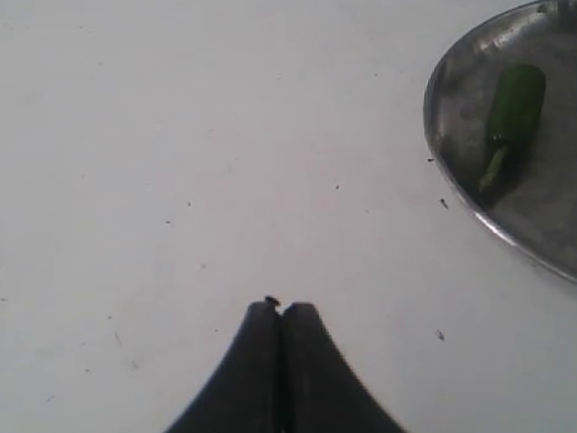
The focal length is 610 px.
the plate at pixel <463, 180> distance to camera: 31.1 centimetres
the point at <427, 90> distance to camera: 35.9 centimetres
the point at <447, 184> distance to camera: 31.9 centimetres
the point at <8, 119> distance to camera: 38.9 centimetres
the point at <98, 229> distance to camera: 31.3 centimetres
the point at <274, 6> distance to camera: 47.2 centimetres
